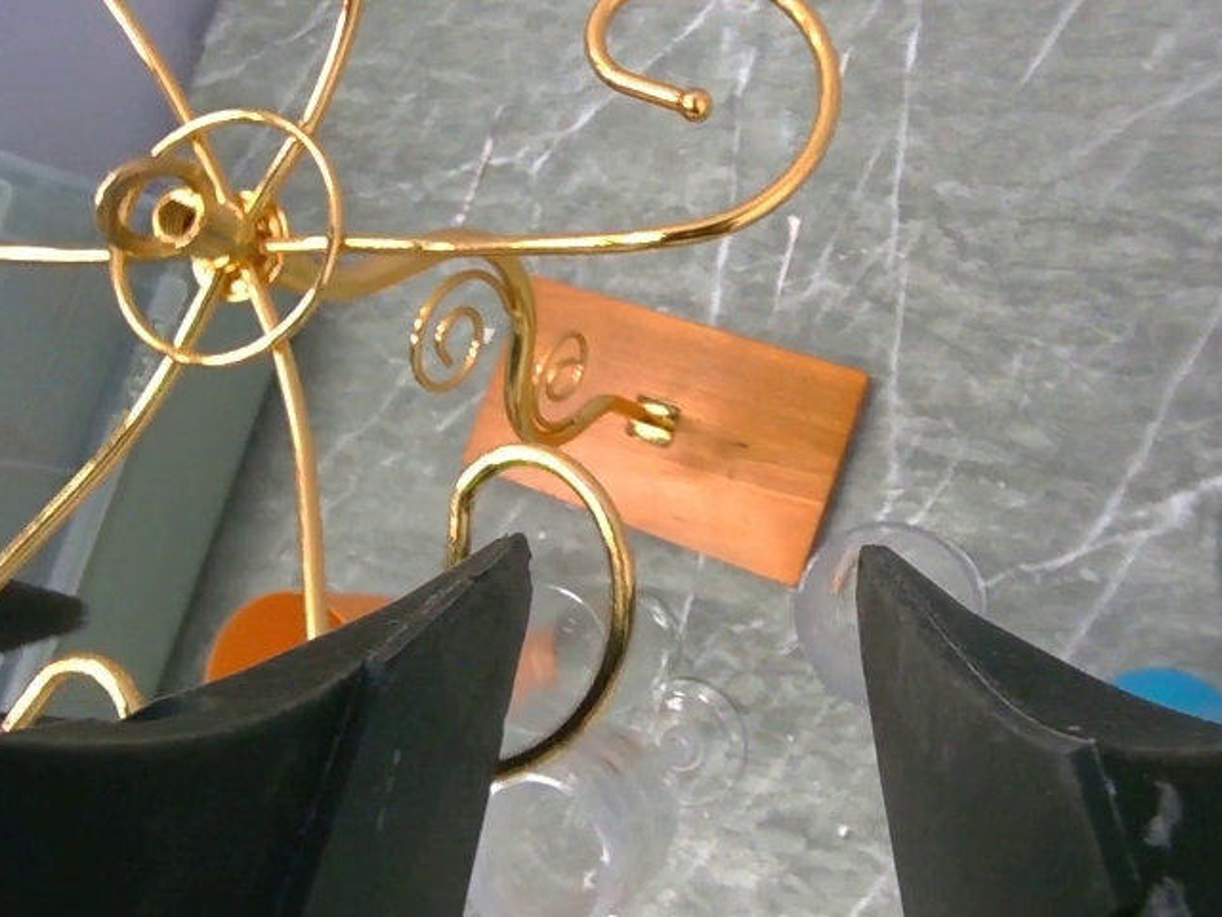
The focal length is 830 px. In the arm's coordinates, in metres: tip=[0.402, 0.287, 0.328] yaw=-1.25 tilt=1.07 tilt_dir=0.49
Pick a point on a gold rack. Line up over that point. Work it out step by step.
Gold rack: at (214, 224)
Where the gripper would land: (884, 588)
Offset right in the picture: about -0.105 m
Offset up in the picture: about 0.073 m
Picture right, in the arm's axes = (cos(yaw), sin(yaw)) = (cos(-1.25), sin(-1.25)) = (0.315, -0.949)
Picture up, in the arm's axes = (-sin(yaw), cos(yaw)) = (0.949, 0.315)
Move = offset right * picture right + offset up * picture up = -0.105 * (0.315, -0.949) + 0.073 * (0.949, 0.315) = (0.036, 0.123) m
New position = tip + move = (0.402, 0.287) + (0.036, 0.123) = (0.438, 0.410) m
Length of the move = sqrt(0.036^2 + 0.123^2) = 0.128 m
Lined up already (within 0.02 m)? 0.128 >= 0.02, so no
